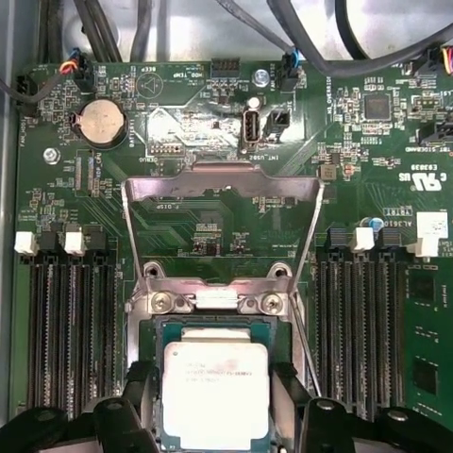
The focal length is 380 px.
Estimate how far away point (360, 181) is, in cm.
16.4
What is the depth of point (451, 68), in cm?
14.8
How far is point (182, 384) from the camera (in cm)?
15.2
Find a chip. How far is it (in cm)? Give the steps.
Position in the image: (376, 103)
Opposite edges: (364, 107), (390, 107)
Size in the image = 390 - 364 = 26 px
True size ~ 1.1 cm
Depth = focal length * true size / size in the image = 380 * 1.1 / 26 = 16.1 cm
